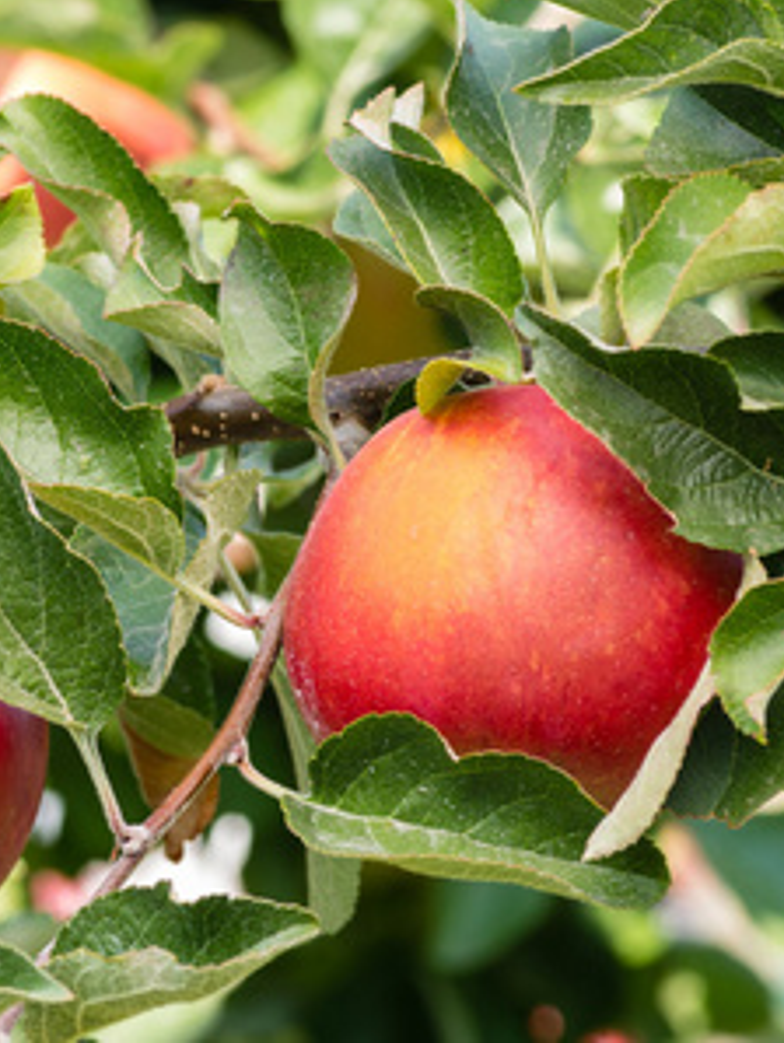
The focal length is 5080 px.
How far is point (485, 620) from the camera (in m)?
0.85
